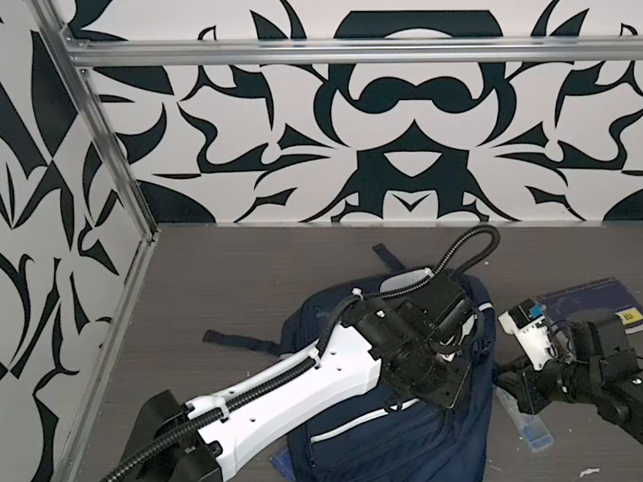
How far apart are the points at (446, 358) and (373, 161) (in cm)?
57.7
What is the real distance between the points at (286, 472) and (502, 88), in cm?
78.7
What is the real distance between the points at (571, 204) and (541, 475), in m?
0.639
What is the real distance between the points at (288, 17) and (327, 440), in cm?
69.7
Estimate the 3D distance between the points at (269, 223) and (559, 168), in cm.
65.4
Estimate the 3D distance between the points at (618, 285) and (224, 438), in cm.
91.5
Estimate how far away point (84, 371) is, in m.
1.035
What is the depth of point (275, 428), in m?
0.507
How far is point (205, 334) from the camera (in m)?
1.052
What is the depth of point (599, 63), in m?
1.001
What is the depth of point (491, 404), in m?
0.806
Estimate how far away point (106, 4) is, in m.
0.917
